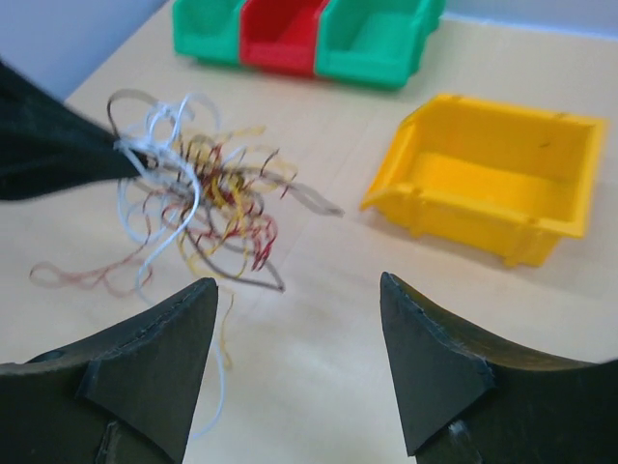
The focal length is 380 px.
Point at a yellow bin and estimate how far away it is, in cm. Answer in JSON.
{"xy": [490, 176], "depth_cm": 39.0}
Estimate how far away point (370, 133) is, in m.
0.45
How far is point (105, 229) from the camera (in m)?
0.47
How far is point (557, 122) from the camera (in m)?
0.32
